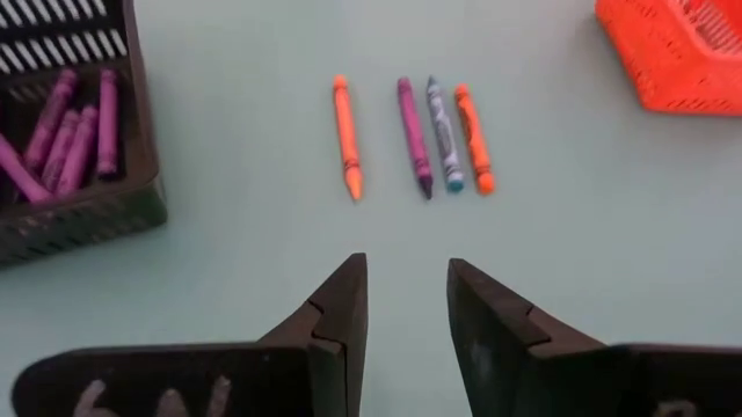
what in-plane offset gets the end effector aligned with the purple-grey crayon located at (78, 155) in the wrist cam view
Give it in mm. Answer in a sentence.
Translate 168 mm left and 14 mm up.

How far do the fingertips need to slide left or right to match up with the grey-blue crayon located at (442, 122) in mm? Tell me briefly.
Just about 29 mm right.

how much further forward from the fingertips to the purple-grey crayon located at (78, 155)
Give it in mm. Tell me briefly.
96 mm forward.

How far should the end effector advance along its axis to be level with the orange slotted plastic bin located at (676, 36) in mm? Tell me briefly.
About 170 mm.

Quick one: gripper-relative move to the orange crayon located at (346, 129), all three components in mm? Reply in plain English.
30 mm left, 22 mm up and 129 mm forward in the gripper frame.

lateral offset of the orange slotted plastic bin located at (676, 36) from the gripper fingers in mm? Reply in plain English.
183 mm right to line up with the orange slotted plastic bin located at (676, 36).

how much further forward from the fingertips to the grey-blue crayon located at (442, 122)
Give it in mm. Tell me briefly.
Approximately 141 mm.

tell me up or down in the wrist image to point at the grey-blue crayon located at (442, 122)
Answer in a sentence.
Camera frame says up.

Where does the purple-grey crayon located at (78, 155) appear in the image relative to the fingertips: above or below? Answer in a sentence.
In the image, the purple-grey crayon located at (78, 155) is above the fingertips.

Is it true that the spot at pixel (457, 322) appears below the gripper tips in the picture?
Yes.

